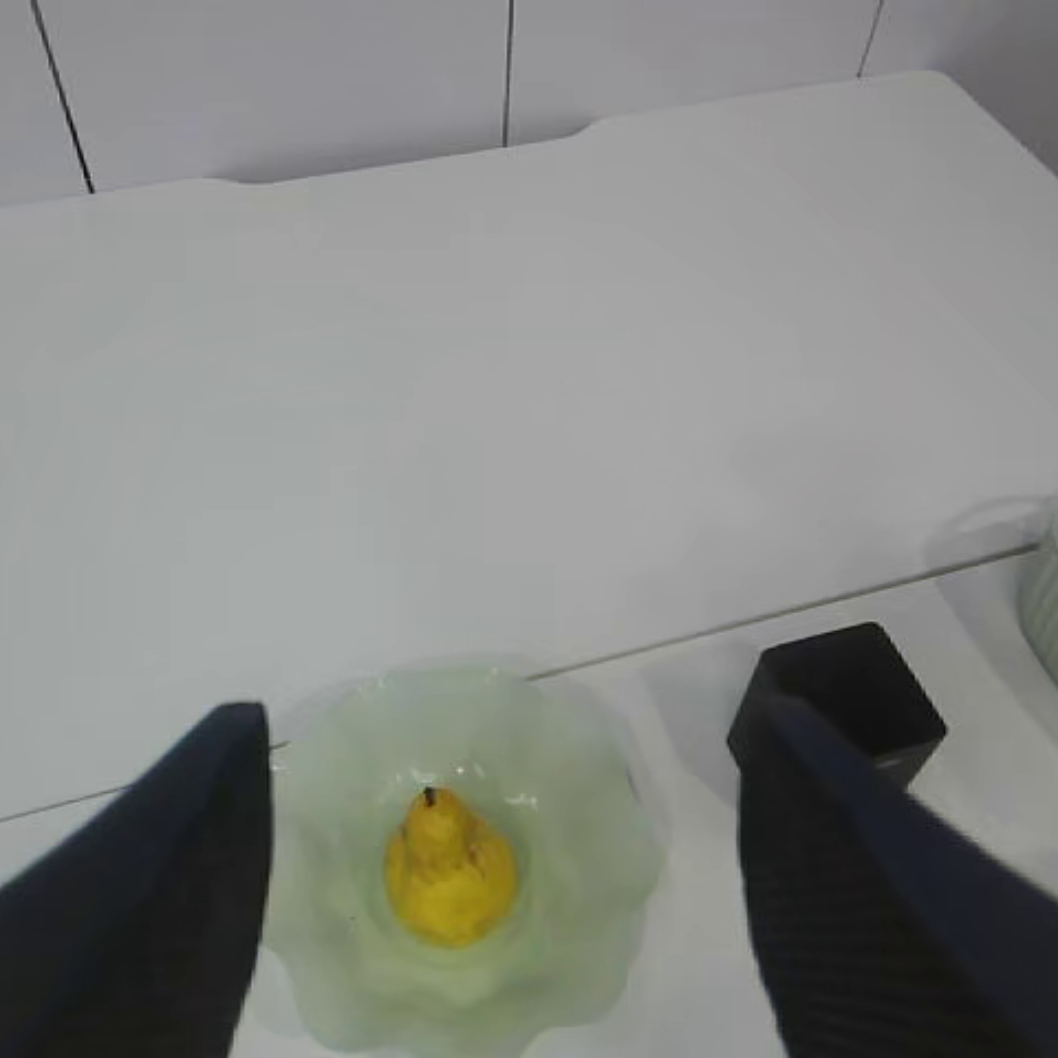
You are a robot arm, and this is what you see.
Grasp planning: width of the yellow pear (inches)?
2.8 in
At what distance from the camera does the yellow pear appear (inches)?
21.9 in
